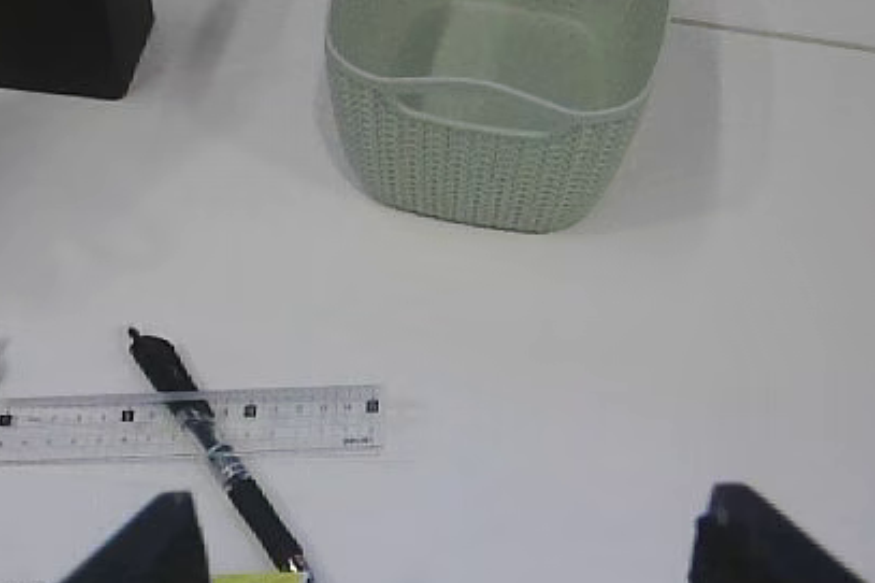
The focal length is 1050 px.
Left or right: where is the ruler relative to the jaws? left
Would a 5 inches advance of the TCP along its approach vector fall short of the ruler? Yes.
